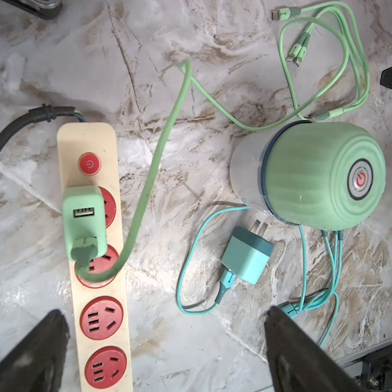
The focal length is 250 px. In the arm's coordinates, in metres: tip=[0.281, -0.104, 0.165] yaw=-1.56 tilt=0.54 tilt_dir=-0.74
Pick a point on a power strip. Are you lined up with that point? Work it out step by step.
Power strip: at (101, 334)
Spot straight below the gripper: (109, 230)
Gap right in the picture ≈ -0.009 m
Gap up in the picture ≈ -0.085 m
Picture right, in the arm's axes = (cos(yaw), sin(yaw)) = (cos(-1.56), sin(-1.56)) = (0.011, -1.000)
Picture up, in the arm's axes = (-sin(yaw), cos(yaw)) = (1.000, 0.011)
Move = gap right · picture right + gap up · picture up = -0.009 · (0.011, -1.000) + (-0.085) · (1.000, 0.011) = (-0.085, 0.008) m
Target = tip + move = (0.281, -0.104) + (-0.085, 0.008) = (0.196, -0.096) m
Distance to move = √((-0.085)² + 0.008²) = 0.085 m
Lined up (within 0.02 m)? 0.085 ≥ 0.02, so no
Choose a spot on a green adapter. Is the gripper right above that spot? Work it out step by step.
Green adapter: at (84, 225)
Spot straight below the gripper: (109, 230)
Gap right in the picture ≈ -0.023 m
Gap up in the picture ≈ 0.017 m
Picture right, in the arm's axes = (cos(yaw), sin(yaw)) = (cos(-1.56), sin(-1.56)) = (0.011, -1.000)
Picture up, in the arm's axes = (-sin(yaw), cos(yaw)) = (1.000, 0.011)
Move = gap right · picture right + gap up · picture up = -0.023 · (0.011, -1.000) + 0.017 · (1.000, 0.011) = (0.017, 0.023) m
Target = tip + move = (0.281, -0.104) + (0.017, 0.023) = (0.298, -0.081) m
Distance to move = √(0.017² + 0.023²) = 0.029 m
Lined up (within 0.02 m)? 0.029 ≥ 0.02, so no
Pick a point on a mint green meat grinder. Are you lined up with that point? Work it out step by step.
Mint green meat grinder: at (315, 175)
Spot straight below the gripper: (109, 230)
Gap right in the picture ≈ 0.136 m
Gap up in the picture ≈ 0.046 m
Picture right, in the arm's axes = (cos(yaw), sin(yaw)) = (cos(-1.56), sin(-1.56)) = (0.011, -1.000)
Picture up, in the arm's axes = (-sin(yaw), cos(yaw)) = (1.000, 0.011)
Move = gap right · picture right + gap up · picture up = 0.136 · (0.011, -1.000) + 0.046 · (1.000, 0.011) = (0.047, -0.135) m
Target = tip + move = (0.281, -0.104) + (0.047, -0.135) = (0.328, -0.239) m
Distance to move = √(0.047² + (-0.135)²) = 0.143 m
Lined up (within 0.02 m)? 0.143 ≥ 0.02, so no
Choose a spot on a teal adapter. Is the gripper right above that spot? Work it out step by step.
Teal adapter: at (248, 255)
Spot straight below the gripper: (109, 230)
Gap right in the picture ≈ 0.138 m
Gap up in the picture ≈ -0.037 m
Picture right, in the arm's axes = (cos(yaw), sin(yaw)) = (cos(-1.56), sin(-1.56)) = (0.011, -1.000)
Picture up, in the arm's axes = (-sin(yaw), cos(yaw)) = (1.000, 0.011)
Move = gap right · picture right + gap up · picture up = 0.138 · (0.011, -1.000) + (-0.037) · (1.000, 0.011) = (-0.035, -0.138) m
Target = tip + move = (0.281, -0.104) + (-0.035, -0.138) = (0.246, -0.242) m
Distance to move = √((-0.035)² + (-0.138)²) = 0.142 m
Lined up (within 0.02 m)? 0.142 ≥ 0.02, so no
